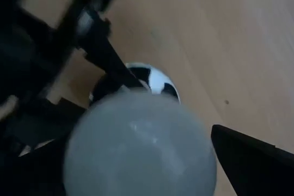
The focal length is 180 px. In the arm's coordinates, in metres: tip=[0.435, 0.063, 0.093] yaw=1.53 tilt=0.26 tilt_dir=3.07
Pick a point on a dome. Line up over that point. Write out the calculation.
Dome: pixel (140, 144)
Going straight down, the gripper lands at: (152, 129)
Error right in the picture ≈ -0.009 m
Error up in the picture ≈ 0.007 m, after correcting for the viewing angle (in raw pixels, the point is below the landing spot)
Picture right, in the arm's axes = (cos(yaw), sin(yaw)) = (cos(1.53), sin(1.53)) = (0.041, 0.999)
Picture up, in the arm's axes = (-sin(yaw), cos(yaw)) = (-0.999, 0.041)
Move = error right × picture right + error up × picture up = -0.009 × (0.041, 0.999) + 0.007 × (-0.999, 0.041) = (-0.007, -0.009) m
Goal = tip + move = (0.435, 0.063) + (-0.007, -0.009) = (0.428, 0.054) m
Length of the move = √((-0.007)² + (-0.009)²) = 0.011 m
Lined up to begin with (within 0.02 m)? 0.011 < 0.02, so yes
